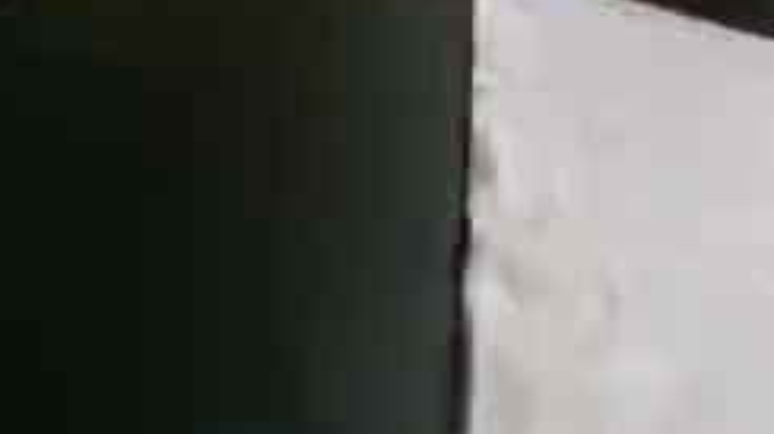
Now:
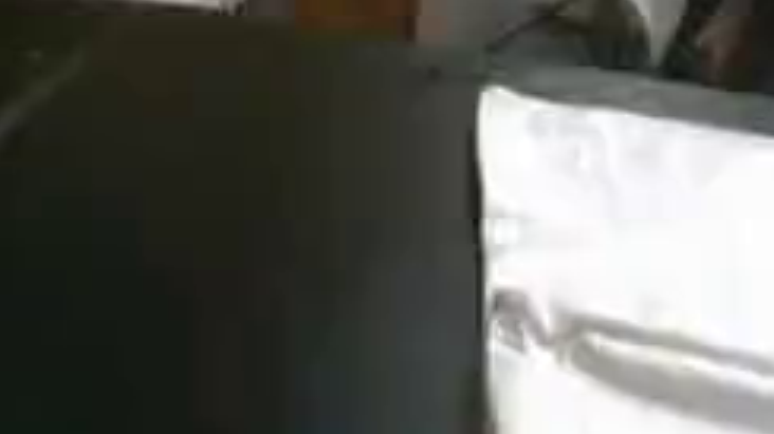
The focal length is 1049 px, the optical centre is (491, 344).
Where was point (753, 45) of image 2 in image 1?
out of view
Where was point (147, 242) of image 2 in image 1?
[114, 114]
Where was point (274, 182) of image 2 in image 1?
[232, 68]
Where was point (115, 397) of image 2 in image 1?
[84, 245]
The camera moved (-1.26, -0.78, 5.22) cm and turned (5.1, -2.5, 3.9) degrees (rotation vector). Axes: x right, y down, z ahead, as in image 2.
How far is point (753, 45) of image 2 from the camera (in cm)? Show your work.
Same point in image 1: out of view, so can't triangulate
Depth ≈ 161.4 cm
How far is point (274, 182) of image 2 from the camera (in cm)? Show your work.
Same point in image 1: (232, 68)
Lens distortion: small
With the camera's turn undone = (232, 68) rotated by (-5.1, 2.5, -3.9) degrees = (270, 184)
Parallax in x = 270 - 274 = -4 px, too small to triangulate
Depth ≈ 41.1 cm
